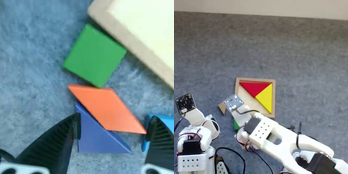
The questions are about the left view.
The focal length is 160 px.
| the orange parallelogram at pixel (x=110, y=109) depth (from camera) (inches) | 5.1 |
| the point at (x=49, y=12) distance from viewpoint (inches) | 4.7 |
| camera-to-light blue triangle at pixel (x=170, y=123) distance (inches) | 5.2 |
| the dark blue triangle at pixel (x=96, y=139) camera range (inches) | 5.6 |
